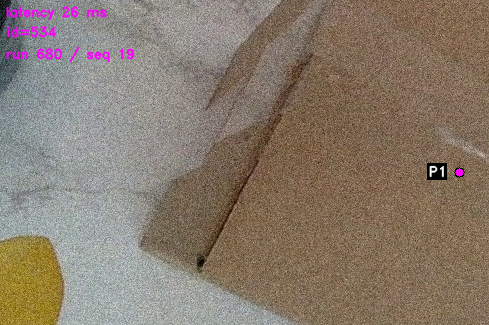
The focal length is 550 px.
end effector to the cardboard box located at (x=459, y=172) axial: 2.9 inches
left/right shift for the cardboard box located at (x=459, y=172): Right by 1.9 inches
